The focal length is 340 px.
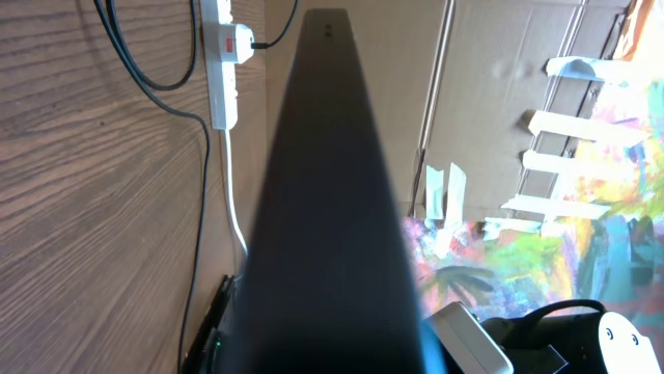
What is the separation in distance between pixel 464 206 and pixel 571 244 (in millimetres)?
395

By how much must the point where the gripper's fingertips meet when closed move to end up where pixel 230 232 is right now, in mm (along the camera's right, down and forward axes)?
(-195, 52, 553)

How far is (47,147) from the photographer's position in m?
0.220

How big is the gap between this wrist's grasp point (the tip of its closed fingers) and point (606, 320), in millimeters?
210

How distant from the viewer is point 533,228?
105.6 centimetres

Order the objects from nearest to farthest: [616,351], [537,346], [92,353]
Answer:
[616,351], [537,346], [92,353]

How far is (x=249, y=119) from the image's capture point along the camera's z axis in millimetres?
730

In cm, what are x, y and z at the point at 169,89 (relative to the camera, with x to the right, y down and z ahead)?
(-18.2, -10.9, 37.4)

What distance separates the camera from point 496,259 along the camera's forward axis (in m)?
1.110

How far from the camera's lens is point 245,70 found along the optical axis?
682mm

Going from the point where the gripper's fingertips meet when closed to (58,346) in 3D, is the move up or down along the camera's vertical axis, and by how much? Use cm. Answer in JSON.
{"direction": "down", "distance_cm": 8.2}

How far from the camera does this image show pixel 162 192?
37.7 centimetres

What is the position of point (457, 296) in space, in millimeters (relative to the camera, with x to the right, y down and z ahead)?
(437, 383, 1183)

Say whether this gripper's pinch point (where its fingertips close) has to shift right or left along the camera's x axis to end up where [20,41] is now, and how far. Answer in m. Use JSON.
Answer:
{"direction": "left", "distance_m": 0.184}

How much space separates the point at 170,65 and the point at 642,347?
474mm

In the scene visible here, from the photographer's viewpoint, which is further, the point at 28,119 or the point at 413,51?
the point at 413,51

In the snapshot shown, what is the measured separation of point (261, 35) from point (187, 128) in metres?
0.458

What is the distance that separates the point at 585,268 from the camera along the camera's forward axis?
111.4 centimetres

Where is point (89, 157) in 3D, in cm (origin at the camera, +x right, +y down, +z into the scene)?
(-18.9, -2.4, 25.9)

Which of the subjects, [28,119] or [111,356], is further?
[111,356]

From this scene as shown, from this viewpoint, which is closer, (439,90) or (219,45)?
(219,45)

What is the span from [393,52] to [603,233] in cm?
88.2

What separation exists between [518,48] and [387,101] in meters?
0.345

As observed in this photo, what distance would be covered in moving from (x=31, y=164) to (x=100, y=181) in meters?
0.064

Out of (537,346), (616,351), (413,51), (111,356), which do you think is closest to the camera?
(616,351)

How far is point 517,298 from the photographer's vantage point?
1180 millimetres

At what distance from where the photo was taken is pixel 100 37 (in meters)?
0.261
